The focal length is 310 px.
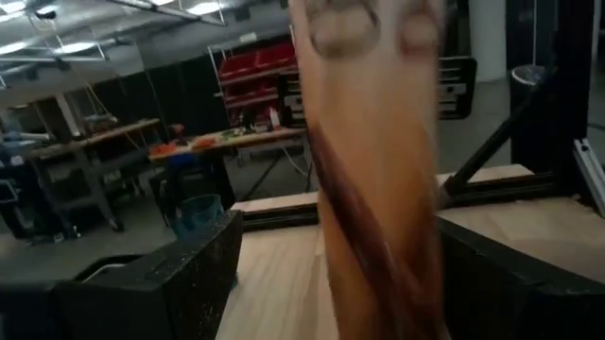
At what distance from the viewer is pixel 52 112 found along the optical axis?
156.22 inches

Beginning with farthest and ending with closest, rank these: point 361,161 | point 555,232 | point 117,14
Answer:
1. point 117,14
2. point 555,232
3. point 361,161

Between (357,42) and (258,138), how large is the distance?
3.102m

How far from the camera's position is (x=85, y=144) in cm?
345.9

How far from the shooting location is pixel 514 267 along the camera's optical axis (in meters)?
0.065

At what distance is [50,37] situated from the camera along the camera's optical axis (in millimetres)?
4083

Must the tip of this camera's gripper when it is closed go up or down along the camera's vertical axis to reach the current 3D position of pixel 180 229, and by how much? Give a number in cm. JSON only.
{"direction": "down", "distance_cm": 7.0}

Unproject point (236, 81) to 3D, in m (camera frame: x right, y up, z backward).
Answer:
(-0.756, 1.018, -3.393)

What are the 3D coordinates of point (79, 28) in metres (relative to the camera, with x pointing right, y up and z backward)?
(-3.042, 1.956, -4.091)

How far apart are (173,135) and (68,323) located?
13.259ft

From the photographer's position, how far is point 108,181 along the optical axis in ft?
12.552

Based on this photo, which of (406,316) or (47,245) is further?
(47,245)

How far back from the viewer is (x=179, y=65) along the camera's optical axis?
4.225 m

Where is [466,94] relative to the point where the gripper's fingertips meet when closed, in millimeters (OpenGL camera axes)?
(144, 94, -180)

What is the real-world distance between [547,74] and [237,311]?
669 millimetres

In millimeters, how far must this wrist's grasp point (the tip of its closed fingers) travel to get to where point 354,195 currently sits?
40

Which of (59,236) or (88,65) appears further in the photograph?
(88,65)

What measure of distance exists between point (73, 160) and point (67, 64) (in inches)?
63.97

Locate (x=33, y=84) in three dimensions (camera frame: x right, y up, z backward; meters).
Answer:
(-3.804, 1.246, -4.245)

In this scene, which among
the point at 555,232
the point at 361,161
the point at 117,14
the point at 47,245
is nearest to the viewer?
the point at 361,161

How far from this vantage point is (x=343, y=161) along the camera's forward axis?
7.1 cm

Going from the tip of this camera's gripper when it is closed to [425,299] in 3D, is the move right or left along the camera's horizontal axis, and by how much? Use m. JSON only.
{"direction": "right", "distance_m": 0.021}

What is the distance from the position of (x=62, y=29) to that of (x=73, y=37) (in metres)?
0.140

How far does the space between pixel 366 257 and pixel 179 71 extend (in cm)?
473.8

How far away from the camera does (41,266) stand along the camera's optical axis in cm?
301.3

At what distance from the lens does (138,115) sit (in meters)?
4.298

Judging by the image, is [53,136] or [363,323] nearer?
[363,323]
